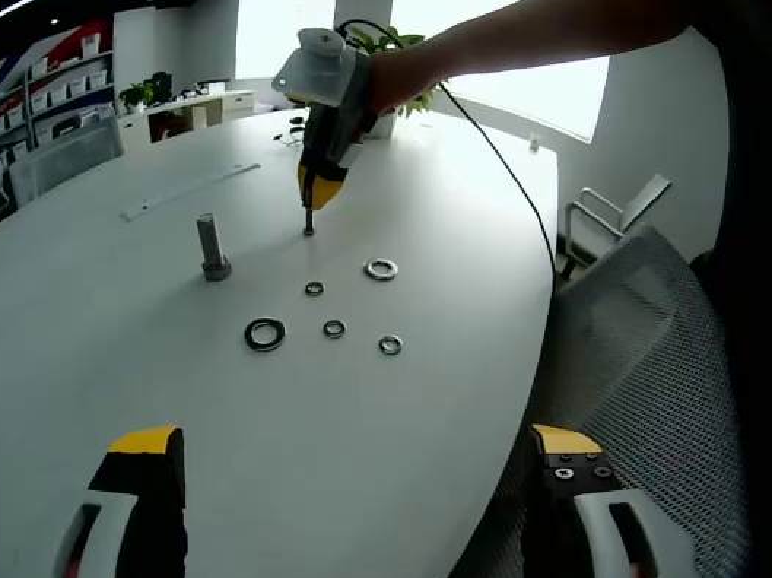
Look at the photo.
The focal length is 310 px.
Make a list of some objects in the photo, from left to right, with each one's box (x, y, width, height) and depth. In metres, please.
- large metal bolt: [197, 213, 34, 69]; 0.290 m
- green potted plant: [346, 26, 86, 113]; 0.639 m
- metal washer: [363, 258, 35, 24]; 0.325 m
- metal washer: [378, 334, 25, 21]; 0.250 m
- white chair: [562, 174, 109, 105]; 1.071 m

